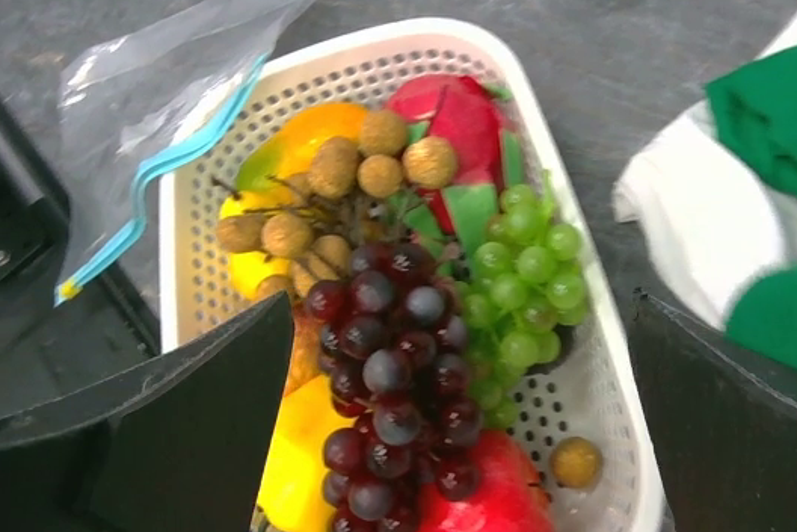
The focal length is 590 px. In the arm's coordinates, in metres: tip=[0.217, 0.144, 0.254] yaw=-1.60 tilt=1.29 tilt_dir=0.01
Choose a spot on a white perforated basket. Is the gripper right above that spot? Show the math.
White perforated basket: pixel (609, 526)
Spot straight below the gripper: (518, 412)
Error right in the image ≈ 0.043 m
Error up in the image ≈ -0.057 m
Image right, in the arm's axes = (cos(yaw), sin(yaw)) = (cos(-1.60), sin(-1.60)) = (-0.029, -1.000)
Image up, in the arm's axes = (-sin(yaw), cos(yaw)) = (1.000, -0.029)
Move = error right · image right + error up · image up = 0.043 · (-0.029, -1.000) + (-0.057) · (1.000, -0.029) = (-0.058, -0.041) m
Target = tip + move = (0.217, 0.144) + (-0.058, -0.041) = (0.159, 0.103) m
Length of the move = √((-0.058)² + (-0.041)²) = 0.071 m
Lined up (within 0.02 m)? 0.071 ≥ 0.02, so no
